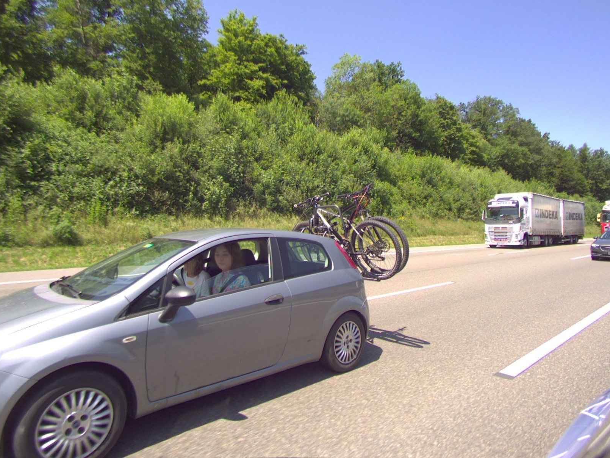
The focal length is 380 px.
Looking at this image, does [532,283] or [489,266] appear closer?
[532,283]

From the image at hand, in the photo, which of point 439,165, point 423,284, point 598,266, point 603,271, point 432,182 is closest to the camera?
point 423,284

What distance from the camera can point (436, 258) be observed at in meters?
17.9

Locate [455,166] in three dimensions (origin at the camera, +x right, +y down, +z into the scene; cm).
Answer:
(2122, -852, 5456)

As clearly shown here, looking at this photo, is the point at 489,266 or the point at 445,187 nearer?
the point at 489,266

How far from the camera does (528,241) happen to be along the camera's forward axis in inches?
1098

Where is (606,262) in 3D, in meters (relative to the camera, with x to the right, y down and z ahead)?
(12.42, 1.32, 16.20)

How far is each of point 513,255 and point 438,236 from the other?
55.1 ft

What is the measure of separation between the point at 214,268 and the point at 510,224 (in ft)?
91.9

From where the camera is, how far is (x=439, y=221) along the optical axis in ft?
135

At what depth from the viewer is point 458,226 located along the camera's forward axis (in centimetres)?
4152

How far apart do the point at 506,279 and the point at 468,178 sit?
159 ft

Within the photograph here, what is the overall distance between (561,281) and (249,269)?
32.4ft

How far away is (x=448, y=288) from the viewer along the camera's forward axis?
9316mm

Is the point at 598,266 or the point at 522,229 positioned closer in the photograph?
the point at 598,266

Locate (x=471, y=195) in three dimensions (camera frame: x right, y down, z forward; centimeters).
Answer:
(2123, -407, 4929)

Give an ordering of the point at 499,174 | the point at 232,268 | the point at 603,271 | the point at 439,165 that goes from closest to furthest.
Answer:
the point at 232,268, the point at 603,271, the point at 439,165, the point at 499,174

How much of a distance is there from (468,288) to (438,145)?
64135 millimetres

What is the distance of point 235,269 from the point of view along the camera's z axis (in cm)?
430

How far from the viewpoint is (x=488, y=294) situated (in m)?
8.52

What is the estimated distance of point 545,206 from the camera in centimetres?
3038

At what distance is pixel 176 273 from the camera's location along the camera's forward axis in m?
3.93

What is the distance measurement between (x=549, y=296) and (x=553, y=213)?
1105 inches
